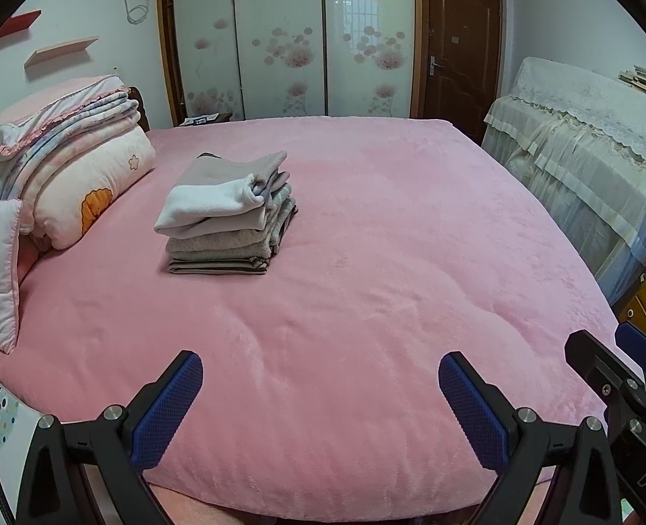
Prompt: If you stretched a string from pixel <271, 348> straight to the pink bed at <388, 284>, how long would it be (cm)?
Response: ~22.8 centimetres

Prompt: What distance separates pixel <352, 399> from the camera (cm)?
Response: ~32.8 centimetres

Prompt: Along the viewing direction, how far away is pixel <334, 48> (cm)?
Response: ~172.4 centimetres

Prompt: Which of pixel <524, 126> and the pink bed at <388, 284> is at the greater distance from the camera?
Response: Pixel <524, 126>

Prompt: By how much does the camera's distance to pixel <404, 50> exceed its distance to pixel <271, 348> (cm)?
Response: ~128.7 centimetres

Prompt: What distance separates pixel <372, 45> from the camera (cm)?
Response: ~168.3 centimetres

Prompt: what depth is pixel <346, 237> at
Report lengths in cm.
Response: ~59.4 centimetres

